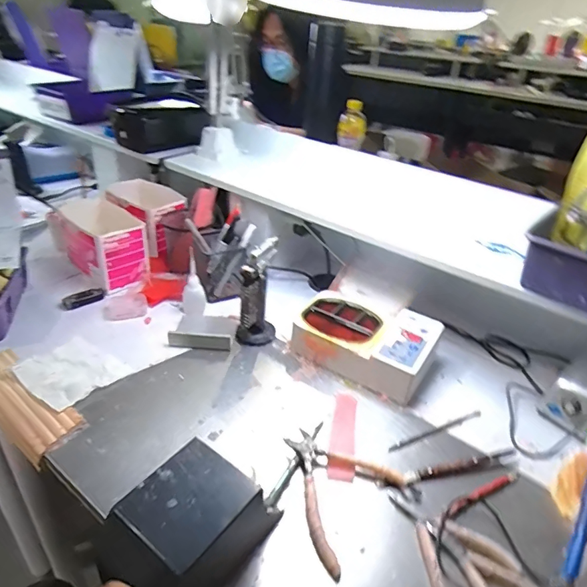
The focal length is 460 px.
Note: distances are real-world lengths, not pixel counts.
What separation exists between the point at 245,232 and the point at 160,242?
20.4 centimetres

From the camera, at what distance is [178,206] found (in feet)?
2.68

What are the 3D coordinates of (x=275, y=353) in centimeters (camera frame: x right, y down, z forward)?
(-2.7, 8.7, 66.3)

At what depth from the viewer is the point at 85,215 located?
2.727 feet

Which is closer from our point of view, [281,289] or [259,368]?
[259,368]

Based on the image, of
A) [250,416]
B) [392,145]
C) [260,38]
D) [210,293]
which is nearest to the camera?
[250,416]

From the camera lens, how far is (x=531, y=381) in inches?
25.58

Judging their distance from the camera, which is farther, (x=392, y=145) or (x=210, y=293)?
(x=392, y=145)

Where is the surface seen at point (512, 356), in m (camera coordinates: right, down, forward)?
(0.331, 0.096, 0.690)

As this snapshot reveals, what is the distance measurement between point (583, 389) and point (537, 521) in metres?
0.18

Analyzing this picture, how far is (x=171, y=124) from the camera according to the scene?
880 millimetres

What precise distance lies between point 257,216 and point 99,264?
0.27 m

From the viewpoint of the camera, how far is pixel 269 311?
86.0cm

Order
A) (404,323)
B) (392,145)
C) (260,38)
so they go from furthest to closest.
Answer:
(260,38) > (392,145) > (404,323)

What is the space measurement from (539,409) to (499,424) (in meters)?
0.07

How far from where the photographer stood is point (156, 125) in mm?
860

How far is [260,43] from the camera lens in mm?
1577

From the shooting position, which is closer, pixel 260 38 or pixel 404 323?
pixel 404 323

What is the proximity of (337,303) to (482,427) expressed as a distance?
0.26 meters

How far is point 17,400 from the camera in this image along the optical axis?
55.9cm

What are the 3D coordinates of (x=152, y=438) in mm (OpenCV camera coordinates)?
(-161, 166, 521)

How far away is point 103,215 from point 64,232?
118 mm

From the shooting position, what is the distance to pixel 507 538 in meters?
0.46
